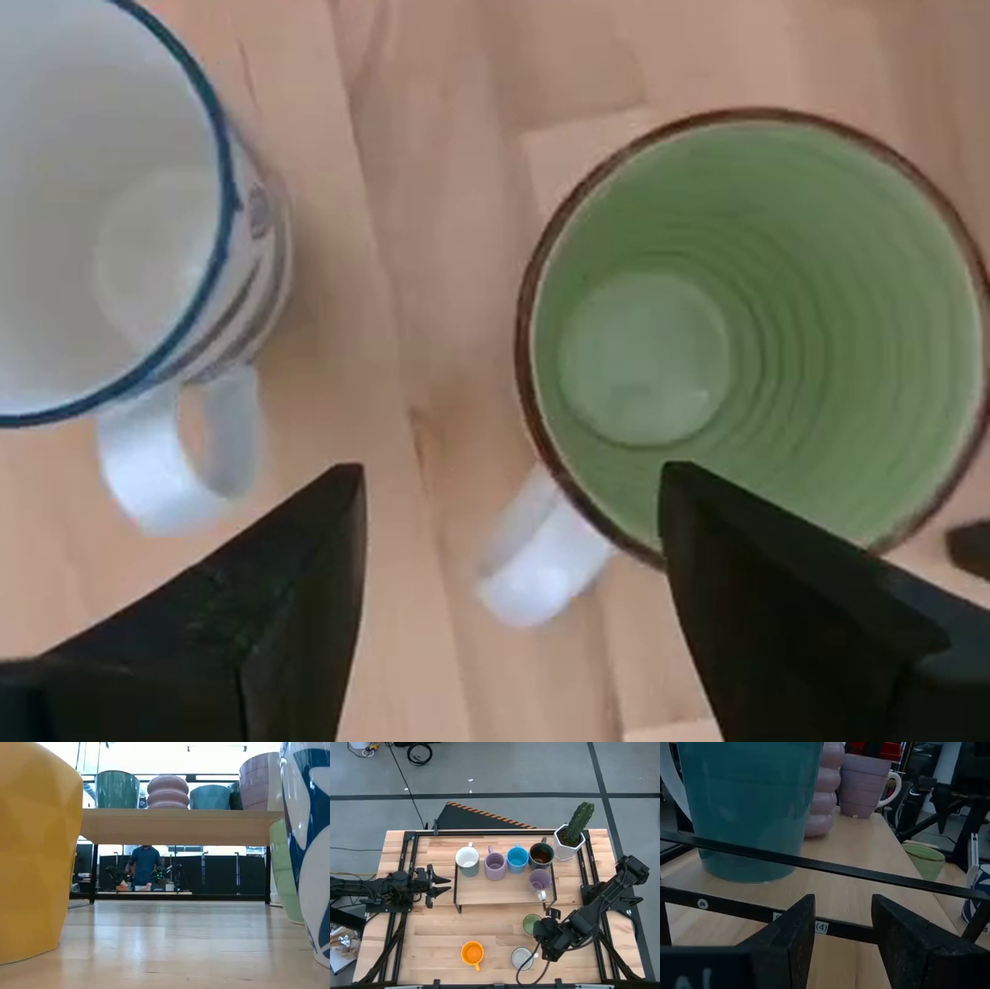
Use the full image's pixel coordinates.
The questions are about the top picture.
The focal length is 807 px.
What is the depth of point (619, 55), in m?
0.249
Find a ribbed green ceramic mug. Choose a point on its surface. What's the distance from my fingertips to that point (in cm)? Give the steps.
Where the fingertips would meet: pixel (524, 495), depth ≈ 10.9 cm
Ribbed green ceramic mug: pixel (757, 348), depth ≈ 22.4 cm
Ahead = object depth - fingertip depth = 22.4 - 10.9 = 11.5 cm
Right of the fingertips ≈ 7.6 cm
Down from the fingertips ≈ -2.1 cm
Straight-line distance = sqrt(ahead^2 + right^2 + down^2) = sqrt(11.5^2 + 7.6^2 + (-2.1)^2) = 13.9 cm
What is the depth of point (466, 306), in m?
0.249
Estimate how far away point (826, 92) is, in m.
0.246
